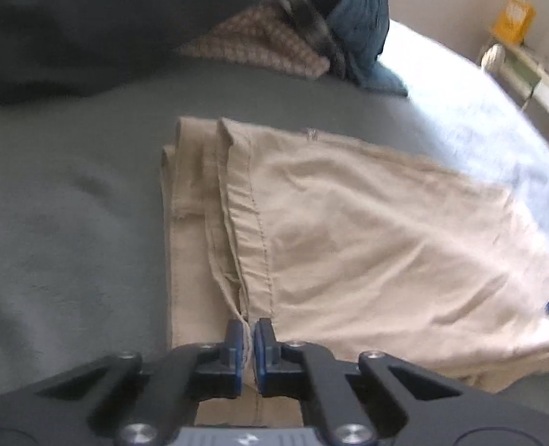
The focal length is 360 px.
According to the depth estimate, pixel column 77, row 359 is 153 mm from the camera.
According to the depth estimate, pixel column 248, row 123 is 318 mm from the camera.
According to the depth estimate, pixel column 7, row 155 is 210 mm from the camera.
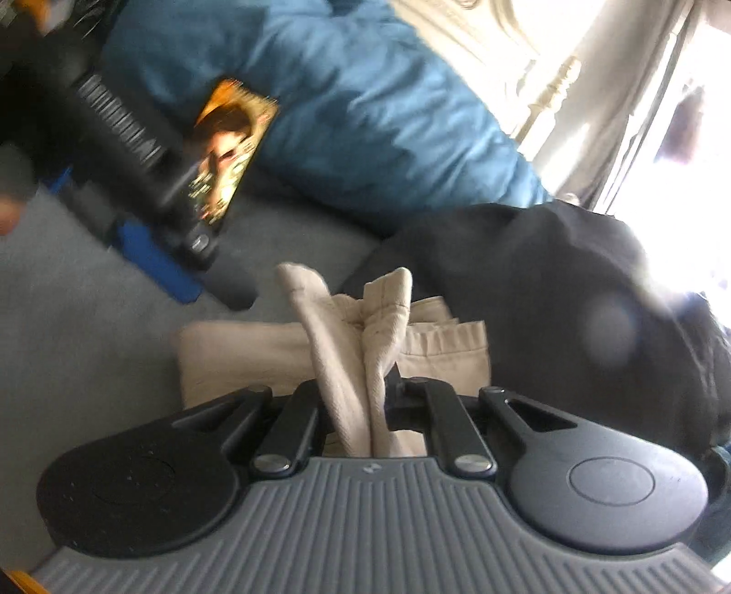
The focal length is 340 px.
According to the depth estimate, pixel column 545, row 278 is 258 mm from the camera.
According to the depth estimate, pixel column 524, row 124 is 1161 mm from the camera.
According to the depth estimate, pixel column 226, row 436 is 64 mm from the camera.
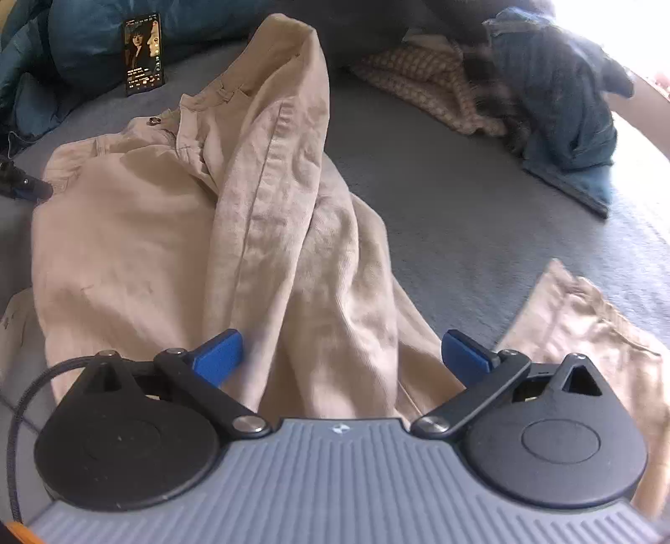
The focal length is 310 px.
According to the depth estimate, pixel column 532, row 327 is 180 mm from the camera.
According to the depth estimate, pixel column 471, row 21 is 230 mm from the camera.
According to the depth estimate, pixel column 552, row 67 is 236 mm from the camera.
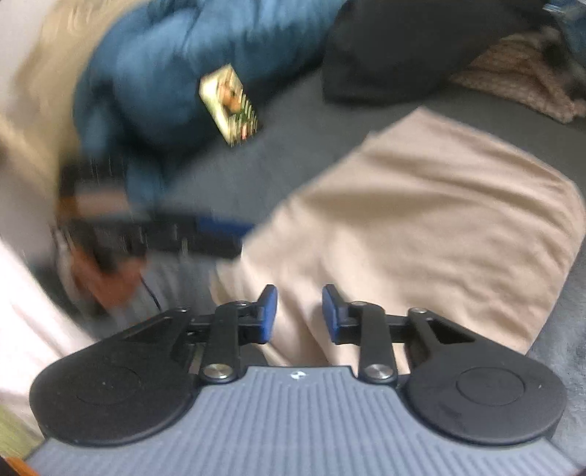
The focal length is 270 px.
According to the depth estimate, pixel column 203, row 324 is 81 mm from the camera.
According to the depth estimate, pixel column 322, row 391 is 52 mm from the camera.
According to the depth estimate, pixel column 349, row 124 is 376 mm from the camera.
